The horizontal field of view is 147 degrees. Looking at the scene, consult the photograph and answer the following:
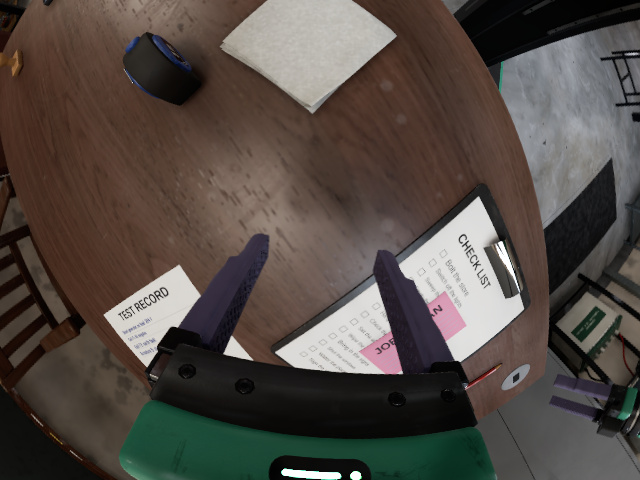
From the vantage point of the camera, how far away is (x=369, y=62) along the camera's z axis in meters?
0.187

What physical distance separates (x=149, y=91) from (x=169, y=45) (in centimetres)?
5.4

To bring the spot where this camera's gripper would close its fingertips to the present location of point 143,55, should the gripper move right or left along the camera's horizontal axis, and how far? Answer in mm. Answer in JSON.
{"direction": "left", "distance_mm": 140}

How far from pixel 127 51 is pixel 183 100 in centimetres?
7.7

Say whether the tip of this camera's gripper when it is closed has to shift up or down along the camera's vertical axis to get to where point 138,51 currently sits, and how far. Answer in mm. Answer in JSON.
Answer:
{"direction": "up", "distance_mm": 159}

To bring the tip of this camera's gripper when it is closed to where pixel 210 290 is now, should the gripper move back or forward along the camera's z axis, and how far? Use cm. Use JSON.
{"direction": "back", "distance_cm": 7.0}

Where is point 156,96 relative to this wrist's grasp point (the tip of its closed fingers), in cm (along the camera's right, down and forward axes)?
(-13.9, -13.0, -1.4)

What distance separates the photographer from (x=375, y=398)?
0.051m

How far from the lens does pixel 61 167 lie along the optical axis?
0.671 feet

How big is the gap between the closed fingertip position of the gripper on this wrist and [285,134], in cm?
11.7

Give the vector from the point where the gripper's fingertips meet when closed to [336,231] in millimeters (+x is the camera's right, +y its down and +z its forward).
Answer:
(14, -17, 72)

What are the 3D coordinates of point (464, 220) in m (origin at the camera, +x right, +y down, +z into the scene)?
(0.152, -0.021, 0.232)

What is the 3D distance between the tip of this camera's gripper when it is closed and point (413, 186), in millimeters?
122

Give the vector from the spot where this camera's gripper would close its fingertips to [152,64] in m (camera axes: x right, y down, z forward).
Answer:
(-0.133, -0.146, -0.039)

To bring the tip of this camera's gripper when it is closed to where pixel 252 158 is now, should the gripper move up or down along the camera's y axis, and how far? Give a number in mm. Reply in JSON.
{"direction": "up", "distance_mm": 84}

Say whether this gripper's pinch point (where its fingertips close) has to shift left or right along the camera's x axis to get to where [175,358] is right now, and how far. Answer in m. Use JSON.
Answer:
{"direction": "left", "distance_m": 0.039}

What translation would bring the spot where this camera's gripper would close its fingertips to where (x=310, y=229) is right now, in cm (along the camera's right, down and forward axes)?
(-1.1, -1.9, 7.1)

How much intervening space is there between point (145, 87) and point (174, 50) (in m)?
0.051

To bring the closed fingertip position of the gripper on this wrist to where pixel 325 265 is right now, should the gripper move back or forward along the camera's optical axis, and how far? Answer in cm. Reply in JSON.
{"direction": "forward", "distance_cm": 8.4}

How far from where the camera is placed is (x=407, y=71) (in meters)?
0.189
